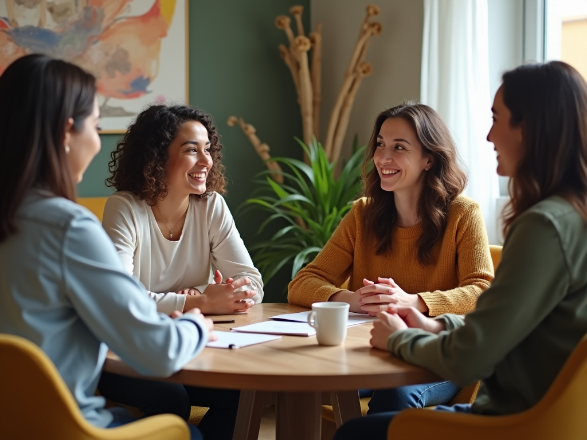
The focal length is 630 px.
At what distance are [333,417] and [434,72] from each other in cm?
193

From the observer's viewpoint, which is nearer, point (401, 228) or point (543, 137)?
point (543, 137)

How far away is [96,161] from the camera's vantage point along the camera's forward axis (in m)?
3.73

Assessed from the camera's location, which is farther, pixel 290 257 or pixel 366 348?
pixel 290 257

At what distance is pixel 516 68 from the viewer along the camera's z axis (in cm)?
141

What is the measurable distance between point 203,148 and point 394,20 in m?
1.93

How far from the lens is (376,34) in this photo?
12.1ft

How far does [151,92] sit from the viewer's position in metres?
3.82

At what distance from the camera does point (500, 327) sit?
1.20 meters

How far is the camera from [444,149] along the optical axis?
2.19 meters

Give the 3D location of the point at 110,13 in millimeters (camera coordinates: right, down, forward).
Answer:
(-1072, -1210, 3703)

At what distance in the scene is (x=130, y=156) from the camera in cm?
238

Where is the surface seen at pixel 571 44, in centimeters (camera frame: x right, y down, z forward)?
(136, -86, 309)

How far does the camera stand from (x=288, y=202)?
3.79m

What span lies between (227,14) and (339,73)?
0.83 metres

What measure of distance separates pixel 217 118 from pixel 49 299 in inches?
117

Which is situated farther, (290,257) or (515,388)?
(290,257)

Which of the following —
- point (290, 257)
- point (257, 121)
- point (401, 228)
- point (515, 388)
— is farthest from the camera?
point (257, 121)

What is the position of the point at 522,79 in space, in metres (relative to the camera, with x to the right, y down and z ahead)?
(0.49, -0.30, 1.36)

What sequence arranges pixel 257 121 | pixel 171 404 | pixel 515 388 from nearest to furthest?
pixel 515 388
pixel 171 404
pixel 257 121

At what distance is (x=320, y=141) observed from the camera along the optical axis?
14.4 ft

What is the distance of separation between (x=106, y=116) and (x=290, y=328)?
255 centimetres

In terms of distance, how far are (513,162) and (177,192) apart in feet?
4.27
